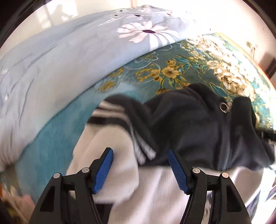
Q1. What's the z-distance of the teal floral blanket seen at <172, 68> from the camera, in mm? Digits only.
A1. 258

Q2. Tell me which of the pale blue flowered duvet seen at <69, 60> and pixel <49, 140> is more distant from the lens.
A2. pale blue flowered duvet seen at <69, 60>

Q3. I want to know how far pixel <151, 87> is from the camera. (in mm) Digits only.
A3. 237

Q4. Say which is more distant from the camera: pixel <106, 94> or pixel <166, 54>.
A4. pixel <166, 54>

